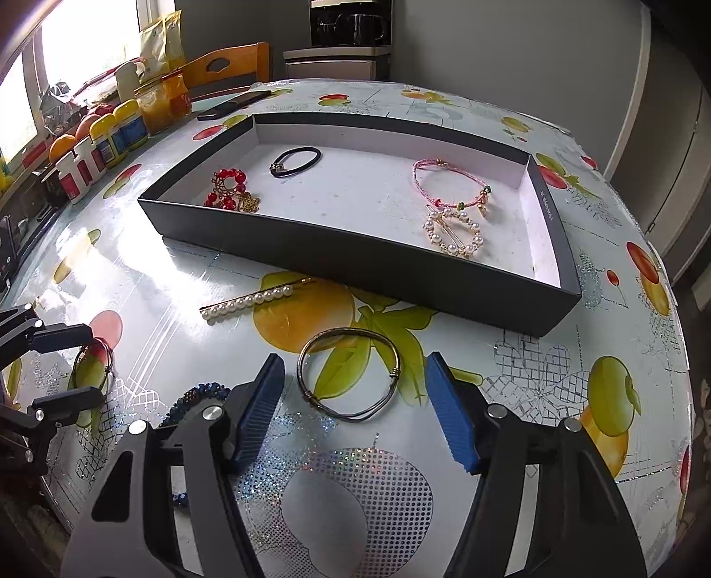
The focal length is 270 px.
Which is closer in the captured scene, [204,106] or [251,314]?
[251,314]

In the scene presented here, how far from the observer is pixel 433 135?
215 mm

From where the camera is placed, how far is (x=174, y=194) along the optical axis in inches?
7.57

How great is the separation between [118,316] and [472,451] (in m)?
0.22

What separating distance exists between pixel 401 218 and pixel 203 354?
153mm

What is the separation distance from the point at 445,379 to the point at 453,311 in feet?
0.17

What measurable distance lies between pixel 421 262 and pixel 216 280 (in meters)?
0.12

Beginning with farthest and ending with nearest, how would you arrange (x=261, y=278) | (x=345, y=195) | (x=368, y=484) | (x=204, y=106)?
1. (x=204, y=106)
2. (x=345, y=195)
3. (x=261, y=278)
4. (x=368, y=484)

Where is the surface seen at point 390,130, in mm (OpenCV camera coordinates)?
(36, -152, 225)

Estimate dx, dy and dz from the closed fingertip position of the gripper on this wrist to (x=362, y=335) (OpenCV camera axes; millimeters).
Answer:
(4, -15, 7)

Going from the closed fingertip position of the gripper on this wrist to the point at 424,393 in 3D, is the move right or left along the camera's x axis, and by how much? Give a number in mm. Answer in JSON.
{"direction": "right", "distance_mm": 32}

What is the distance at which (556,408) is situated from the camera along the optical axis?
10.5 cm

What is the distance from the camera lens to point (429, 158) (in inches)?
9.16

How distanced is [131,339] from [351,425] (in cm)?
14.7

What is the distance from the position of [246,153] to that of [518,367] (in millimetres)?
317

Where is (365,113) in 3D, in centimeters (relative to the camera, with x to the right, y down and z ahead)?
(1.8, -26.0, 33.9)

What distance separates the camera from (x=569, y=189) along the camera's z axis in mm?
235

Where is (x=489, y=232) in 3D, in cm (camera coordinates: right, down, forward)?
(9.9, -4.3, 17.7)

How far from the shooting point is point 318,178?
0.22m

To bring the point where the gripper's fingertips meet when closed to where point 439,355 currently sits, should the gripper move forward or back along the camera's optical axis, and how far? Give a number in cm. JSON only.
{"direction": "back", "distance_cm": 2.0}

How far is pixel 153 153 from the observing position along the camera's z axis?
32.5 centimetres

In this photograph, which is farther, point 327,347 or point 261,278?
point 261,278

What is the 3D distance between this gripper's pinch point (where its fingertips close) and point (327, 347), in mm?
16

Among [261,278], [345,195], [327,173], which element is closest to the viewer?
[261,278]

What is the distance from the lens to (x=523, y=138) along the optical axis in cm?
32.0

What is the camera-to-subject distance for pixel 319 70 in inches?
32.84
